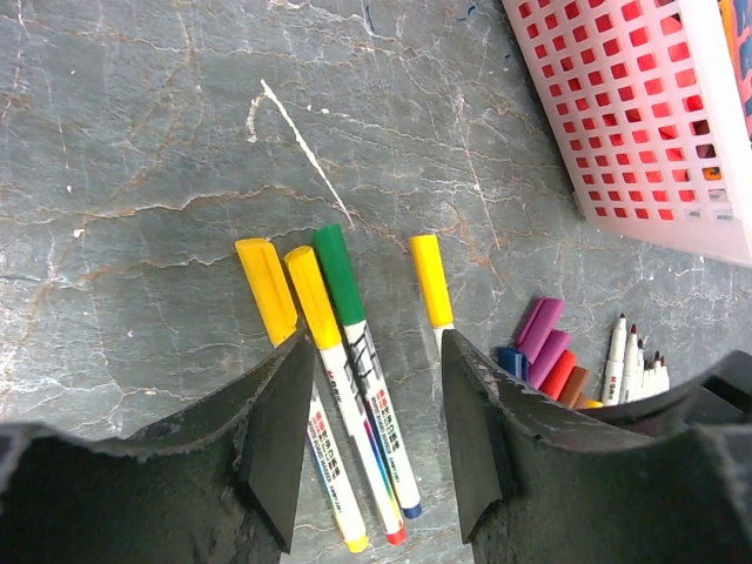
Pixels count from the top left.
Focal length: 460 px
Right now, the white basket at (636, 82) is 15.7 centimeters from the gripper tips.
Right now, the green cap at (330, 247) is 4.9 centimeters from the gripper tips.
Right now, the yellow cap at (256, 253) is 5.6 centimeters from the gripper tips.
